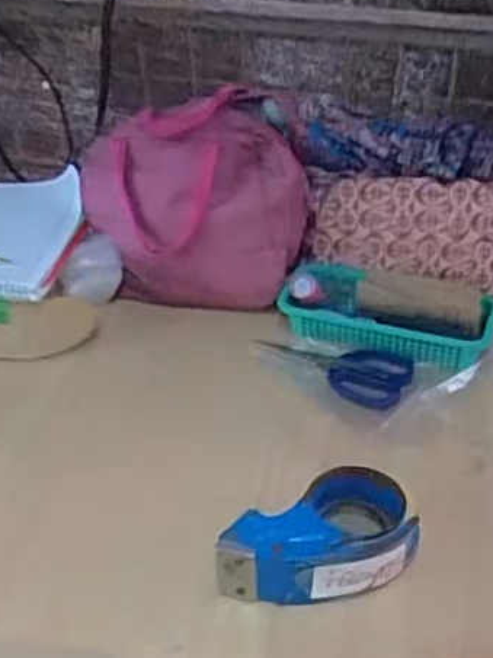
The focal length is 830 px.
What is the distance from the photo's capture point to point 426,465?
0.802m

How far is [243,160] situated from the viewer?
0.933m

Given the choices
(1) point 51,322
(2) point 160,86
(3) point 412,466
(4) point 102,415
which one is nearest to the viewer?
(3) point 412,466

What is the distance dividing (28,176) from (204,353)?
0.408 meters

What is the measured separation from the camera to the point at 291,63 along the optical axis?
4.261ft

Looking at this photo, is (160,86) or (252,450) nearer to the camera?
(252,450)

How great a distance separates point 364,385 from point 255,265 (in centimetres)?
19.0

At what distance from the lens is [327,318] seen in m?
0.923

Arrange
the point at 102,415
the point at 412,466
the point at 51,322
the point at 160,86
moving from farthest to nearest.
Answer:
the point at 160,86 > the point at 51,322 > the point at 102,415 > the point at 412,466

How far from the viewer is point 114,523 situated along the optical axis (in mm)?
766

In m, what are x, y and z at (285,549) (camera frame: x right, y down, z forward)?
(0.031, 0.174, 0.642)

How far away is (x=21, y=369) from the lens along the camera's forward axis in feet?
3.136

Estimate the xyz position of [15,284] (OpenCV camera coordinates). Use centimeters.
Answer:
(-24.3, -4.4, 92.1)

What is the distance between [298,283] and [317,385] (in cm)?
12.1

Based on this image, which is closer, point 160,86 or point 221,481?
point 221,481

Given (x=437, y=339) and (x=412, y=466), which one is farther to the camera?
(x=437, y=339)

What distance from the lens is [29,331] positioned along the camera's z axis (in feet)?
3.186

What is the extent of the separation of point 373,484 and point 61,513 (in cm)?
29.1

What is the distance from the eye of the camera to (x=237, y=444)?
2.745 ft

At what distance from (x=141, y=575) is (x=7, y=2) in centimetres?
65.3

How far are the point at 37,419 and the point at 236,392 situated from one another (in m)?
0.208

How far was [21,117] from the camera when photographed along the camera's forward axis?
1196 mm

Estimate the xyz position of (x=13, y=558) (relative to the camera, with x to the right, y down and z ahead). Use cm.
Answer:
(-20.5, 20.3, 74.0)
